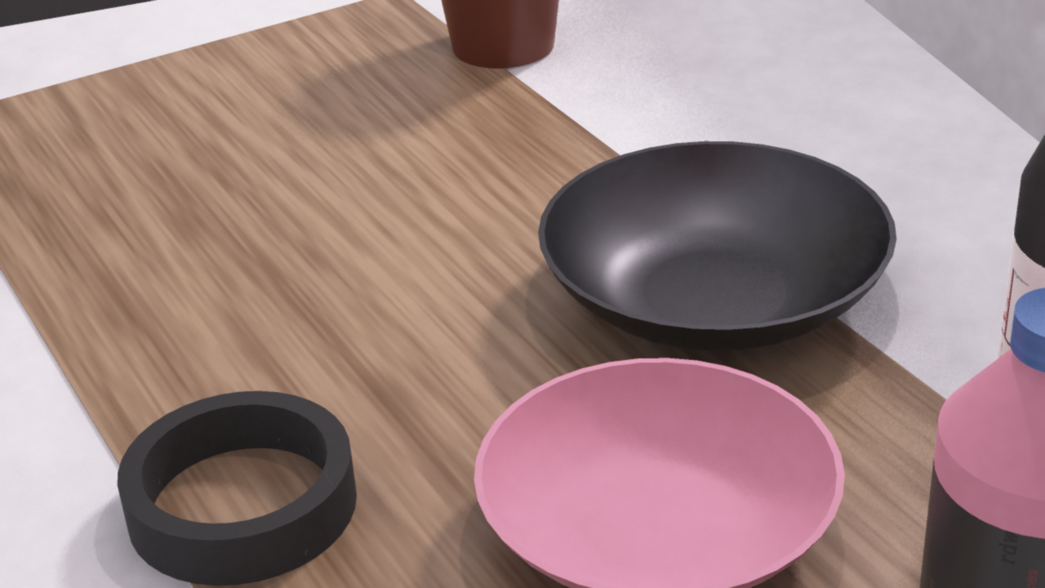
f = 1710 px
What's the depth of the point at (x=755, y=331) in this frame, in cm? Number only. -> 73.9
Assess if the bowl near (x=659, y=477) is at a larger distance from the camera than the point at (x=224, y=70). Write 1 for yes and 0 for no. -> 0
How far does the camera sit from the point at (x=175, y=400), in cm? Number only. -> 77.9
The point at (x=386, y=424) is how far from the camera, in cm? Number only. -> 75.7
